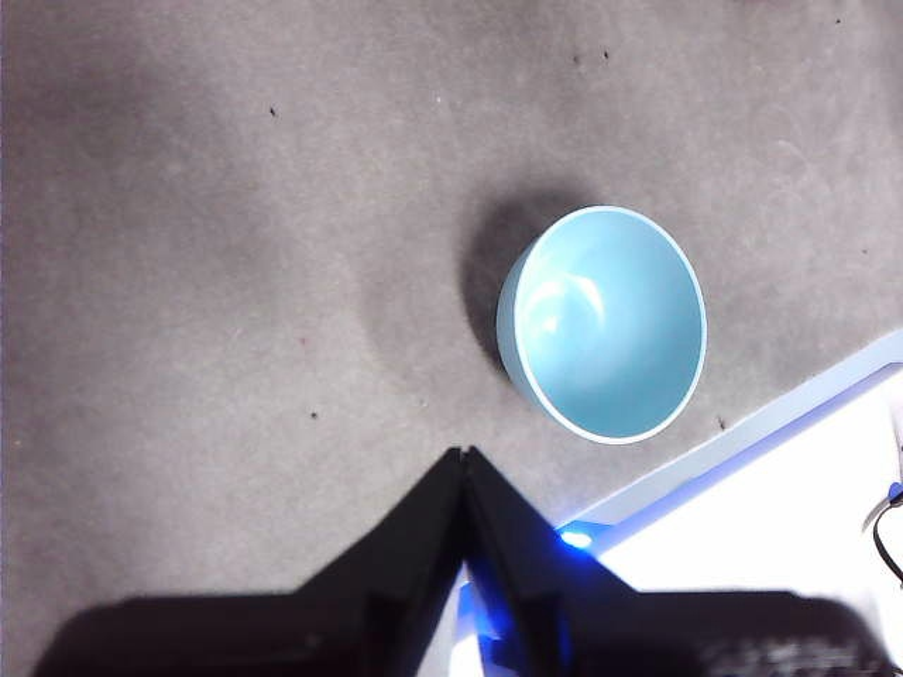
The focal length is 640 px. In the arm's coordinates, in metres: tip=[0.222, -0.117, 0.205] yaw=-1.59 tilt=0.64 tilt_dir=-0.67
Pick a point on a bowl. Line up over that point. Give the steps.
Bowl: pixel (604, 323)
Where the gripper would land: (292, 456)
Gap right in the image ≈ 0.176 m
Gap up in the image ≈ 0.072 m
Image right, in the arm's axes = (cos(yaw), sin(yaw)) = (cos(-1.59), sin(-1.59)) = (-0.019, -1.000)
Image up, in the arm's axes = (-sin(yaw), cos(yaw)) = (1.000, -0.019)
Move = gap right × image right + gap up × image up = 0.176 × (-0.019, -1.000) + 0.072 × (1.000, -0.019) = (0.069, -0.177) m
Target = tip + move = (0.222, -0.117) + (0.069, -0.177) = (0.291, -0.294) m
Length of the move = √(0.069² + (-0.177)²) = 0.190 m
Lined up before the move (within 0.02 m)? 0.190 ≥ 0.02, so no
